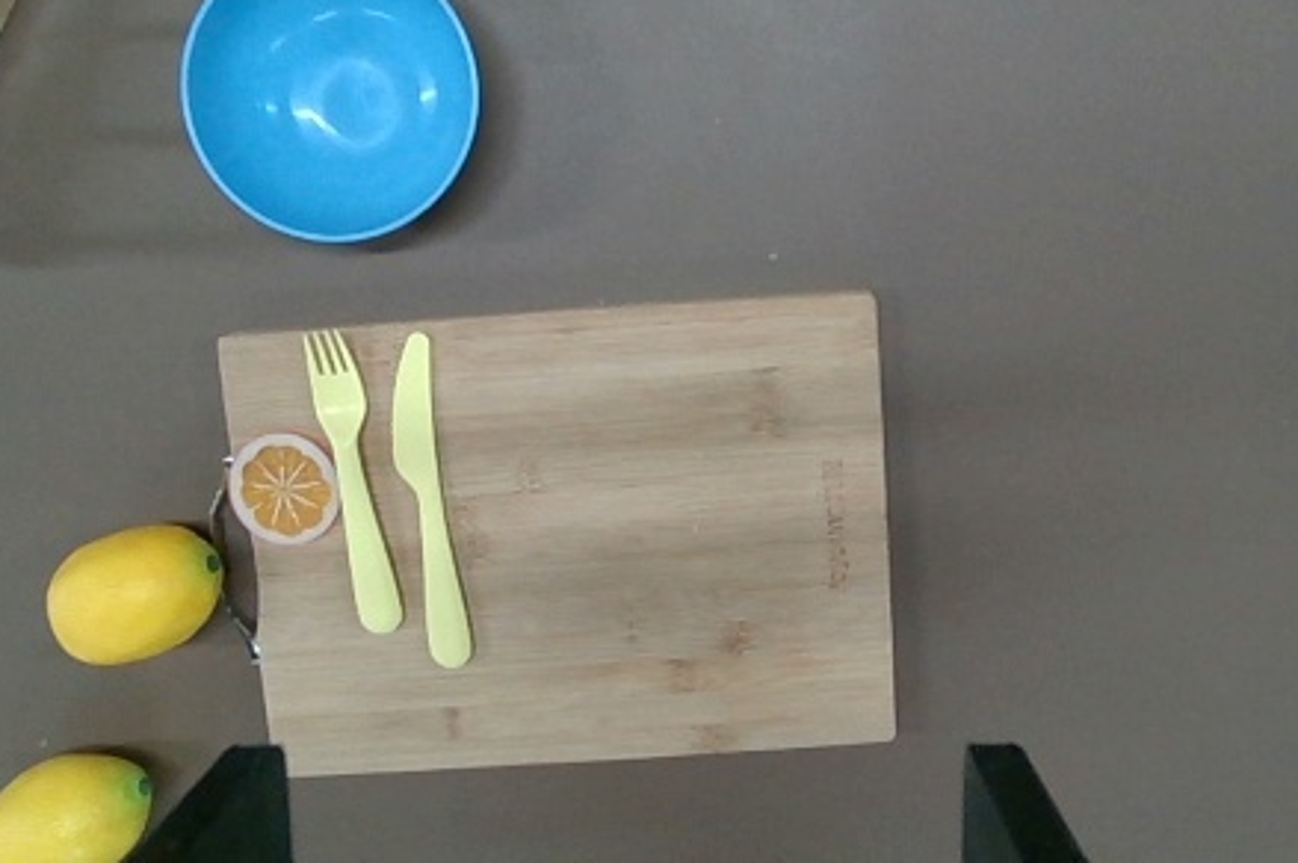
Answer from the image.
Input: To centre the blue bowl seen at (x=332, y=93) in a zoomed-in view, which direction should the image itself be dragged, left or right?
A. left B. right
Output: B.
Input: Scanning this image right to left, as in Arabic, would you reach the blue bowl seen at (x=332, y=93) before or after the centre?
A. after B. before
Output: A.
